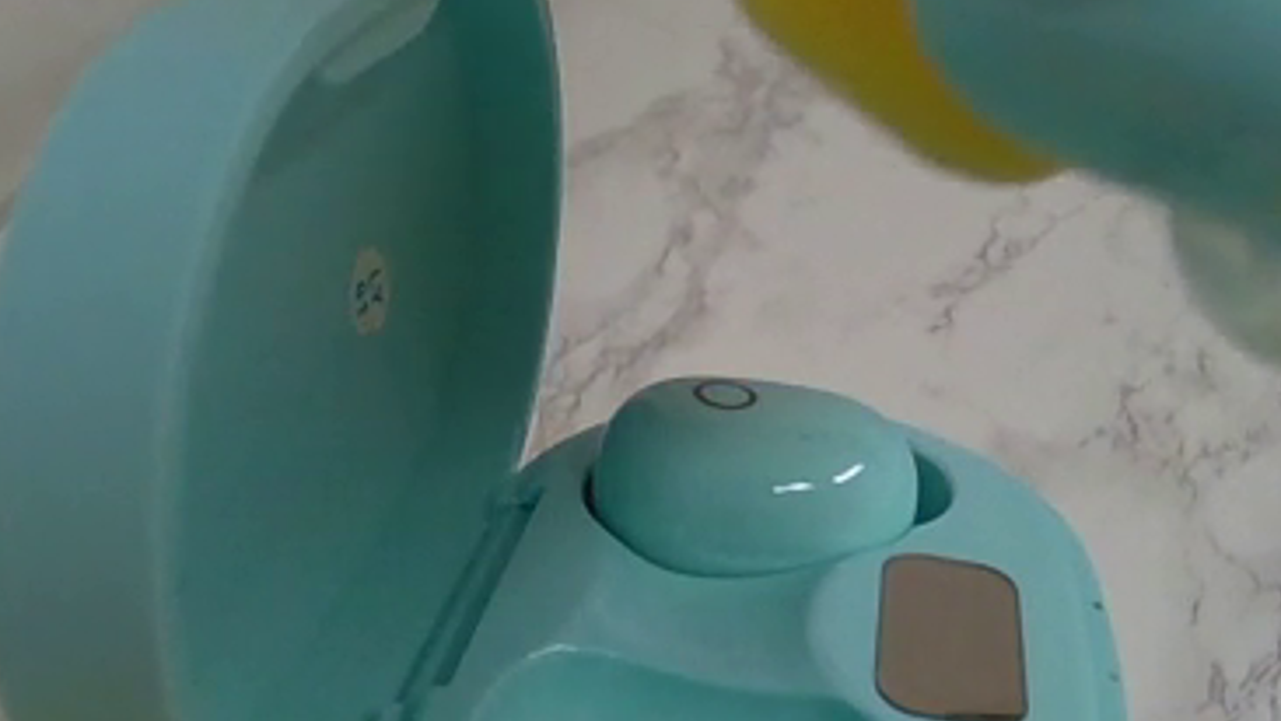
From where the picture was taken, the teal earbud located at column 722, row 474 is about 0.094 m away.
The span of the teal earbud located at column 722, row 474 along its longest direction is 0.023 m.
Between the teal earbud located at column 722, row 474 and the lid located at column 334, row 264, the distance is 0.030 m.
The range from the camera to the lid is 0.077 m.
